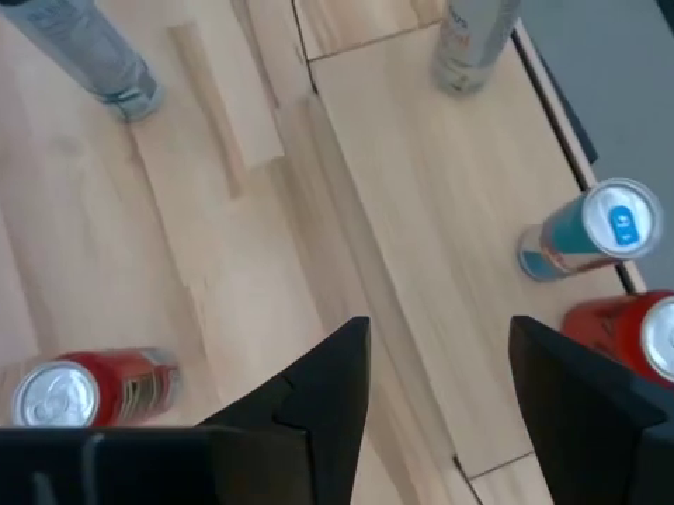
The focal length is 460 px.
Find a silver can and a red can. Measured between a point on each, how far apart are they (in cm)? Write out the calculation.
Silver can: pixel (479, 20), depth ~ 32.5 cm
Red can: pixel (94, 387), depth ~ 30.1 cm
Offset across the image ~ 36.6 cm
Depth offset = 32.5 - 30.1 = 2.4 cm
Distance = sqrt(offset across the image**2 + depth offset**2) = sqrt(36.6**2 + 2.4**2) = 36.7 cm
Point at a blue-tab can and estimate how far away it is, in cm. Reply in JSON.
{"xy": [600, 232], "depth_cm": 28.4}
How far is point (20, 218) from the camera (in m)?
0.437
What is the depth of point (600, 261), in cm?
29.7
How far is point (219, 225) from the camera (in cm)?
44.7
